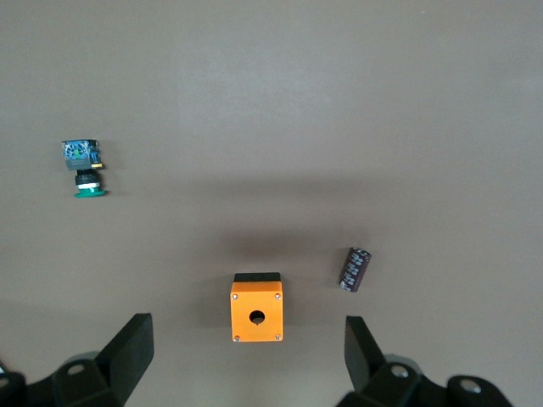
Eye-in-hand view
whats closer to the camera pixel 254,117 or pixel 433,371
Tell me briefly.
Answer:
Pixel 254,117, by the look of it.
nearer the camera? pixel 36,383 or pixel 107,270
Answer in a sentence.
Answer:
Pretty sure it's pixel 36,383.
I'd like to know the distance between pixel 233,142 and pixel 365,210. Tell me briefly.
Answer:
About 8.6 inches.
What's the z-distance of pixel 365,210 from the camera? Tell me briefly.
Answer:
Roughly 19.4 inches.
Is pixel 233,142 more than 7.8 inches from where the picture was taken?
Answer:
yes
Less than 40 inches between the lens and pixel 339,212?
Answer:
yes
